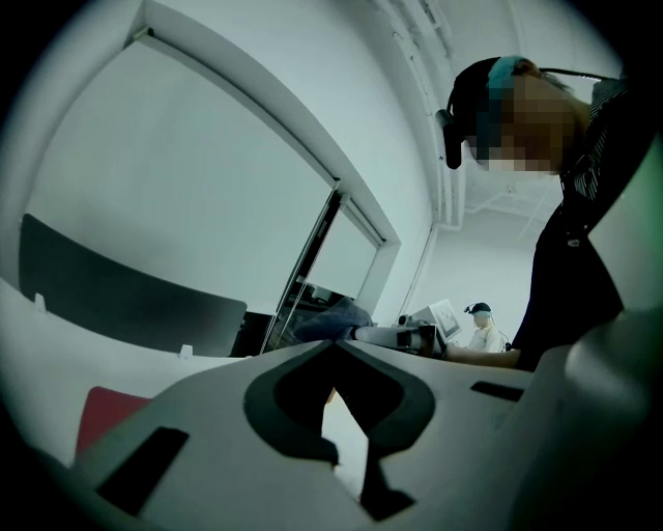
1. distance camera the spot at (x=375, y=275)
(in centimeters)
roughly 143.0 centimetres
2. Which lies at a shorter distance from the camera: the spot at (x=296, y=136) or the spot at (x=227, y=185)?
the spot at (x=227, y=185)
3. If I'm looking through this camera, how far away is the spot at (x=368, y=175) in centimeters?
roughly 81.0 centimetres
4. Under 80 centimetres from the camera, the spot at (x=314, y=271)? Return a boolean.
false
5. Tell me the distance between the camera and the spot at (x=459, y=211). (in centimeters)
roughly 176.9 centimetres
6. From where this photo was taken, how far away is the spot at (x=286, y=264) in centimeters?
roughly 77.3 centimetres
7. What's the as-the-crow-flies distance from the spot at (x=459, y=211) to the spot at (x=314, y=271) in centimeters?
roughly 219.6 centimetres
